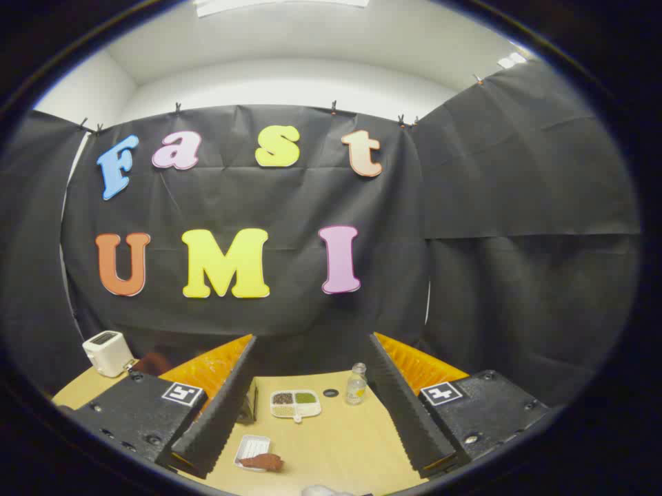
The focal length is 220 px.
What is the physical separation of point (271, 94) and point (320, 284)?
1138mm

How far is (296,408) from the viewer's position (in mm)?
515

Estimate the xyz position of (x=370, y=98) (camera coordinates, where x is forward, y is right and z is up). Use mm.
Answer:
(987, 252, 995)

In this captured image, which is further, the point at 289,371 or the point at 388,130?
the point at 388,130

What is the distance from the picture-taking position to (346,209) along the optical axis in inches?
36.13

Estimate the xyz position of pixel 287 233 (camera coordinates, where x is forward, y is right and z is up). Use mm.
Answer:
(873, -174, 65)

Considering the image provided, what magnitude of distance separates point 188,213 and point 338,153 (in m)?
0.723

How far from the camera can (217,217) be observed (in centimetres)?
80.3

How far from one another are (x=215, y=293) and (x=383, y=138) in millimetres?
1132

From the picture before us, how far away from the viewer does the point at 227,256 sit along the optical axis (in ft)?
2.657

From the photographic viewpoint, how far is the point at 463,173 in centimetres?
71.7

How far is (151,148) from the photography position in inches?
27.06

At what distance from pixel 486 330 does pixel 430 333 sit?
0.294 meters

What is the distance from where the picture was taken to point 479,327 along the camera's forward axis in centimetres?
63.3

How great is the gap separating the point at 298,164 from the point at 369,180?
323mm

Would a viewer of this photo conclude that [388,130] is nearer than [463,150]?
No

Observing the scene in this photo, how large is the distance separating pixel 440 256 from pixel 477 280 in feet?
0.708

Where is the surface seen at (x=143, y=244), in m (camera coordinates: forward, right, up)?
(0.685, -0.788, 0.023)

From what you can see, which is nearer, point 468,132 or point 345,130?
point 468,132

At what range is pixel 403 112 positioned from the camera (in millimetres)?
1023

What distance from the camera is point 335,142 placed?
936 millimetres
